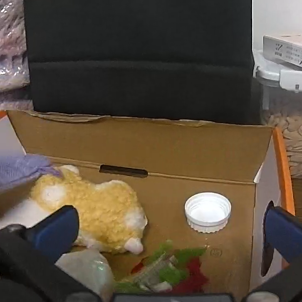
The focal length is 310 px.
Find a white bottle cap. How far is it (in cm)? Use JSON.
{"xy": [208, 213], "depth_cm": 26.2}
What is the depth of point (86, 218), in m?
0.22
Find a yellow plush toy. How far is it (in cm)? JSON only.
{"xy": [90, 211], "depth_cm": 22.0}
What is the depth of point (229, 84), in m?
0.28
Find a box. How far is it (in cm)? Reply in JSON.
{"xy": [148, 124], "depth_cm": 31.3}
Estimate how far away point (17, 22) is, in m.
0.32
